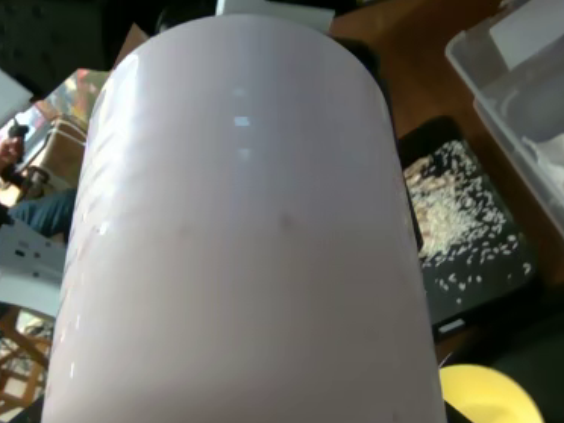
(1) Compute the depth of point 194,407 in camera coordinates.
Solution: Close to 6.1 centimetres.
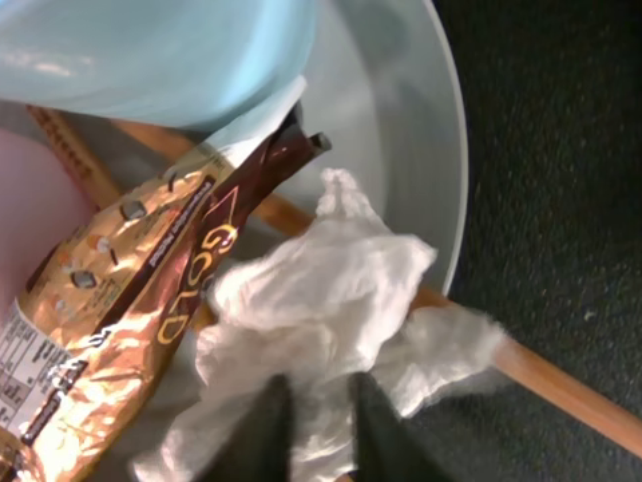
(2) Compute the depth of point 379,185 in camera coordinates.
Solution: Close to 11.8 centimetres.
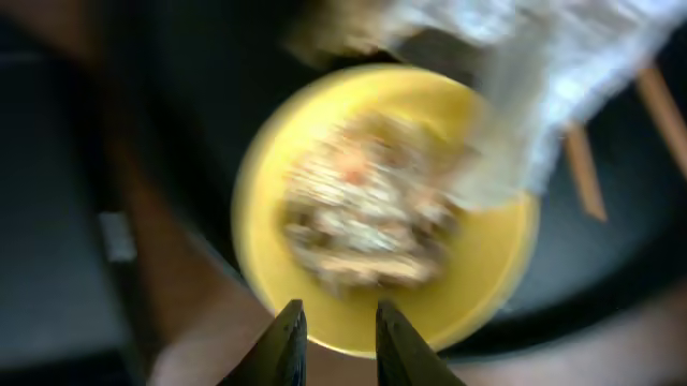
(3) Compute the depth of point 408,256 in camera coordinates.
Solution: Close to 16.7 centimetres.
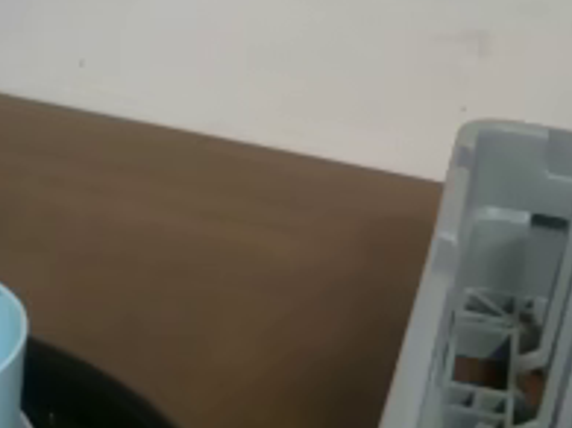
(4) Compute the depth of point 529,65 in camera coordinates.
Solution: Close to 58.4 centimetres.
